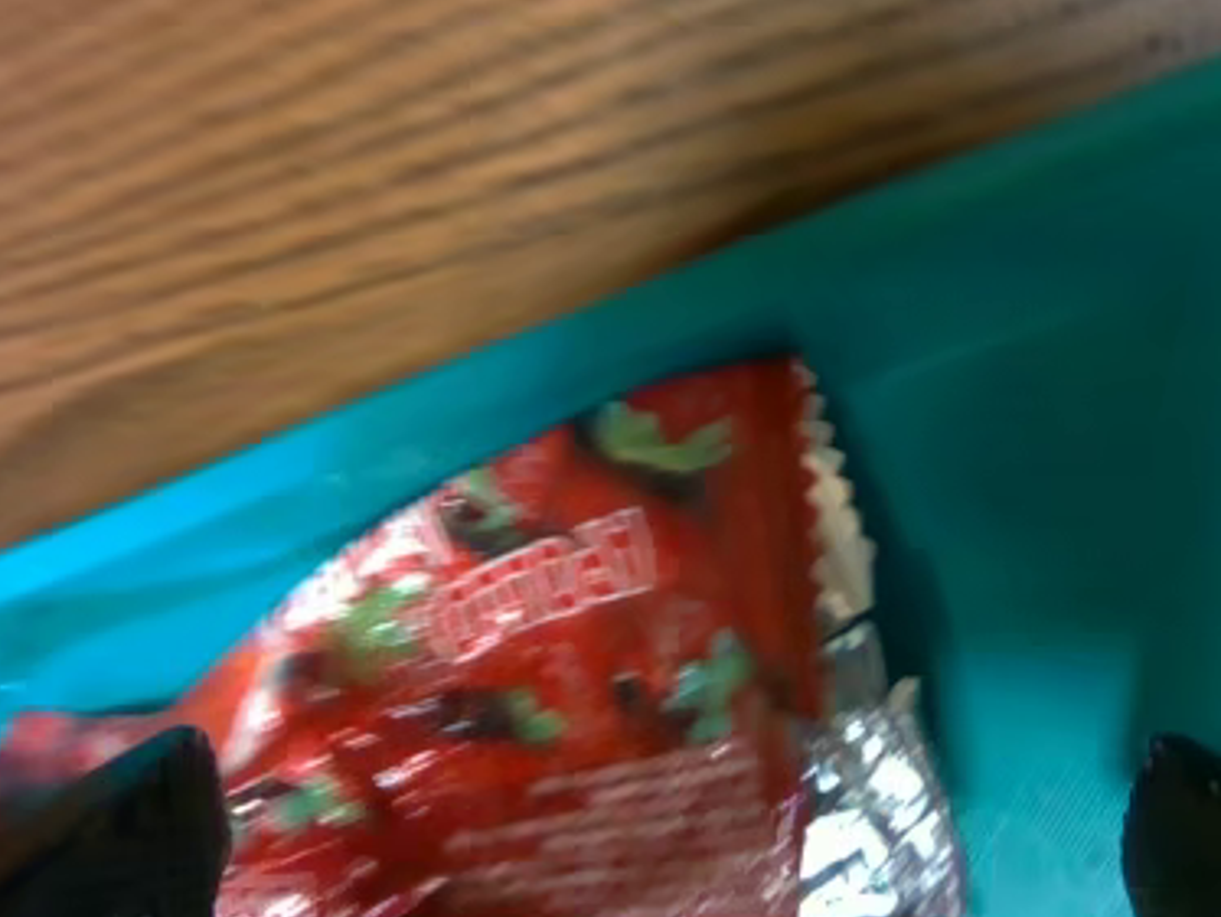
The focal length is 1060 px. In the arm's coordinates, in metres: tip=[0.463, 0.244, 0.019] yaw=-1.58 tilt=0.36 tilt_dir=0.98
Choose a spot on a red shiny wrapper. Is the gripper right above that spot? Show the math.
Red shiny wrapper: at (582, 696)
Where the gripper would land: (678, 768)
Offset right in the picture ≈ -0.010 m
Offset up in the picture ≈ 0.003 m
Picture right, in the arm's axes = (cos(yaw), sin(yaw)) = (cos(-1.58), sin(-1.58)) = (-0.009, -1.000)
Picture up, in the arm's axes = (-sin(yaw), cos(yaw)) = (1.000, -0.009)
Move = offset right × picture right + offset up × picture up = -0.010 × (-0.009, -1.000) + 0.003 × (1.000, -0.009) = (0.003, 0.010) m
New position = tip + move = (0.463, 0.244) + (0.003, 0.010) = (0.466, 0.254) m
Distance to move = √(0.003² + 0.010²) = 0.010 m
Lined up (within 0.02 m)? 0.010 < 0.02, so yes
